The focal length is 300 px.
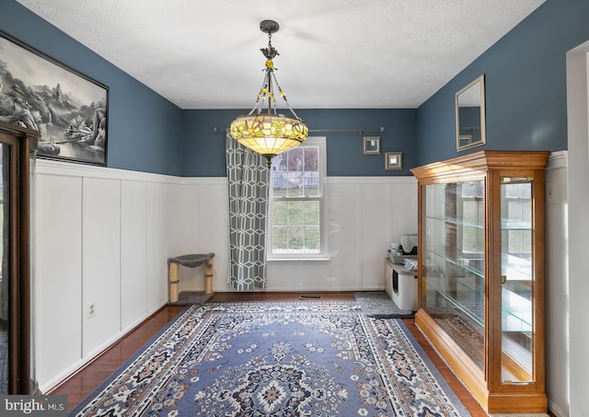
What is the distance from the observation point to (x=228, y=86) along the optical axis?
134 inches

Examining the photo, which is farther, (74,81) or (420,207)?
(420,207)

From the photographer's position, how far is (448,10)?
79.3 inches

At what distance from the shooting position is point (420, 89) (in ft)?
11.7

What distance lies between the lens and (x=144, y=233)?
3377 mm

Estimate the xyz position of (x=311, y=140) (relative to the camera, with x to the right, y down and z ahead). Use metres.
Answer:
(0.24, -0.97, 4.26)

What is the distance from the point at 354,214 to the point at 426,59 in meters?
2.11

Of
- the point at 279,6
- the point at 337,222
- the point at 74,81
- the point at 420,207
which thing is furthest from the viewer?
the point at 337,222

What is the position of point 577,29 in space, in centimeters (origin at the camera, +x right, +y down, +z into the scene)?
(160, -101, 169)

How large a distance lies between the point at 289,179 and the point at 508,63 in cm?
273

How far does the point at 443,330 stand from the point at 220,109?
379cm

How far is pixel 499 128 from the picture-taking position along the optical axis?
2.45m

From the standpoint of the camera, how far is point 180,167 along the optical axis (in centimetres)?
427

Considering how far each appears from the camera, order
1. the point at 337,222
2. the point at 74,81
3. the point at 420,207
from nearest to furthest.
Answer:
the point at 74,81 < the point at 420,207 < the point at 337,222

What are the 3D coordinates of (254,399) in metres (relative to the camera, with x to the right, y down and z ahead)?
(-0.27, 1.27, 1.98)

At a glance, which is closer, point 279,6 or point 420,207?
point 279,6

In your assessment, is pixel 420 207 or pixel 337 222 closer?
pixel 420 207

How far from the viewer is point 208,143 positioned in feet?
14.1

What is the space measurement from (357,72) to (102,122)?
244cm

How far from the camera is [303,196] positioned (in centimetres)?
429

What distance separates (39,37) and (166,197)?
2.15 metres

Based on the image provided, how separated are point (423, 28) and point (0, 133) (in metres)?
2.64

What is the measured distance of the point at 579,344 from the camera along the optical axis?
169cm
